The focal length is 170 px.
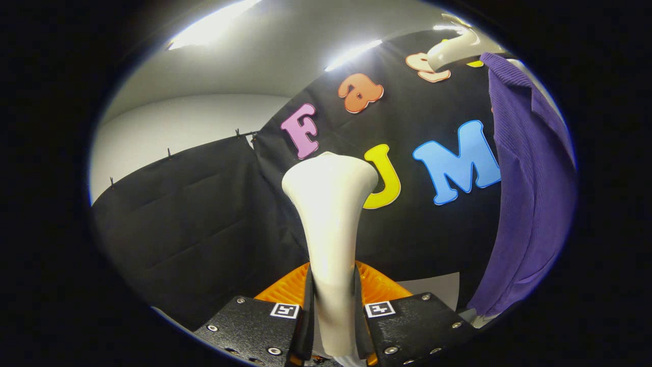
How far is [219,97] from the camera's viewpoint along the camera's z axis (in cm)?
114.4

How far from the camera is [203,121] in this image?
3.228 feet

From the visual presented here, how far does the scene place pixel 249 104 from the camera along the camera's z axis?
1.392 metres

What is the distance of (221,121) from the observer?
1121 millimetres

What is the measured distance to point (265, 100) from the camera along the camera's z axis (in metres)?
1.562
